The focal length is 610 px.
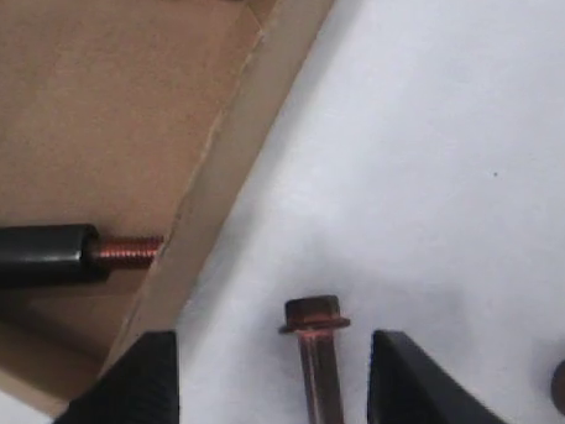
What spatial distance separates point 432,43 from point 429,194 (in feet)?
0.17

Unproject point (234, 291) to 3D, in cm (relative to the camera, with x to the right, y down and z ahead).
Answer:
(-1.5, 2.4, 18.4)

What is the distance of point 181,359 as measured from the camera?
180 millimetres

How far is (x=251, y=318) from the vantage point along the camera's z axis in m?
0.18

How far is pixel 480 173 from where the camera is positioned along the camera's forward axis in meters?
0.19

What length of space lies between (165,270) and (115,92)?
0.256ft

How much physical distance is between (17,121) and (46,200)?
1.14 inches

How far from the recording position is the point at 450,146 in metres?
0.19

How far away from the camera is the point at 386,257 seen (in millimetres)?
185

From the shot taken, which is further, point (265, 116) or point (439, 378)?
point (265, 116)

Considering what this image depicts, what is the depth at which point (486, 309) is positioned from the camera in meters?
0.18

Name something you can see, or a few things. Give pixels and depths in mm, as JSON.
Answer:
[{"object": "box", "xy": [242, 126], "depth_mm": 162}]

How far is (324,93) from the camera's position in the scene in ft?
0.65

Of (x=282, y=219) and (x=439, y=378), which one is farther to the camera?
(x=282, y=219)

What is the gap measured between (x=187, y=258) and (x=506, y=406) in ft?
0.32

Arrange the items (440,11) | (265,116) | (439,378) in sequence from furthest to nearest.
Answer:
(440,11) > (265,116) > (439,378)

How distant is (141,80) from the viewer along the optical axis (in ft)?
0.65

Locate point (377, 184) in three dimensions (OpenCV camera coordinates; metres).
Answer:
(0.029, -0.008, 0.190)
